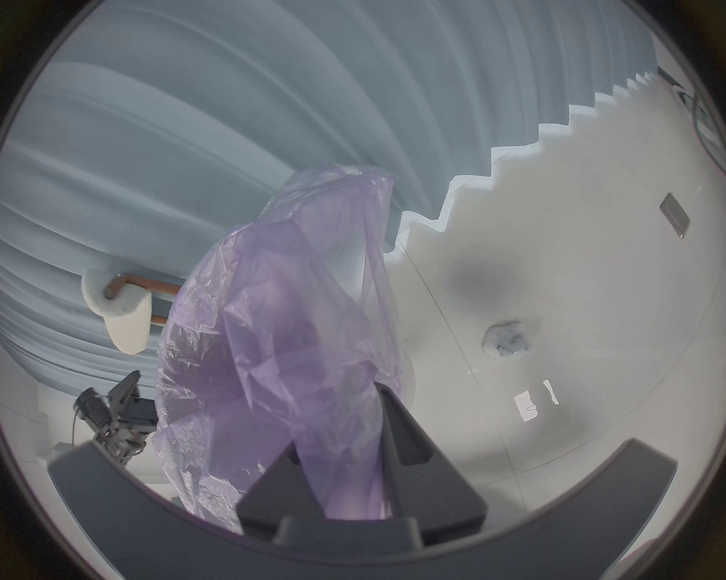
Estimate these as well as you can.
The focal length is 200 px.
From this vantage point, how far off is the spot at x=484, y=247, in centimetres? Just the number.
46.9
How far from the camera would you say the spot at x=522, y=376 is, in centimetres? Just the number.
34.8
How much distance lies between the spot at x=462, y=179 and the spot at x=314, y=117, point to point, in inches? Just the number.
18.8
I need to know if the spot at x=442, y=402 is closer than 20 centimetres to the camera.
no
